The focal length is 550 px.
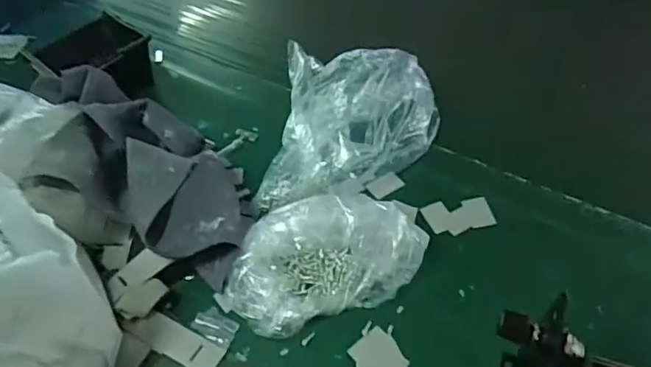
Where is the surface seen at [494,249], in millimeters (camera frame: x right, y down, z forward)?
(145, 57, 473)

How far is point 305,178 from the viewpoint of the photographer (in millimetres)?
527

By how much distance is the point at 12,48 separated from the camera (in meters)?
0.785

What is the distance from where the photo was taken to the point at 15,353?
0.349m

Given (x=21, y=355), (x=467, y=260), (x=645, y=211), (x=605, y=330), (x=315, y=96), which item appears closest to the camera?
(x=21, y=355)

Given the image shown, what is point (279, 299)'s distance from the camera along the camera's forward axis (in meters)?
0.440

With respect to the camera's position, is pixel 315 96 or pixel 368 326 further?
pixel 315 96

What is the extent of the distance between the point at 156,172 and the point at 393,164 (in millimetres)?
223

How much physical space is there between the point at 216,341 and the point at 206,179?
0.142 meters

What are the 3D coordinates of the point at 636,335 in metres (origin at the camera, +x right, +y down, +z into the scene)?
(0.230, 0.112, 0.407)

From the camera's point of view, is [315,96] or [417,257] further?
[315,96]

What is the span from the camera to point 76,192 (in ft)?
1.607

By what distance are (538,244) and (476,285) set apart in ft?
0.235

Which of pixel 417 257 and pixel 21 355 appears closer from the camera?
pixel 21 355

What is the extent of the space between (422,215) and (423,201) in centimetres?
1.7

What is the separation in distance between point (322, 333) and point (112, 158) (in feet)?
0.935

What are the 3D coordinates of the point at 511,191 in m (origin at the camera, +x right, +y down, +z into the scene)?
(0.176, 0.008, 0.520)

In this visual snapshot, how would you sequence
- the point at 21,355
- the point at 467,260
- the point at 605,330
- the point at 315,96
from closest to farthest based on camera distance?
the point at 21,355
the point at 605,330
the point at 467,260
the point at 315,96

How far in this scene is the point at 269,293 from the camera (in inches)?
17.50

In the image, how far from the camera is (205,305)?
46.7 centimetres

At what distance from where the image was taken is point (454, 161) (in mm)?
549

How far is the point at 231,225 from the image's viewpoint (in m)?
0.467

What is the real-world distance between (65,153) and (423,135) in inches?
13.39
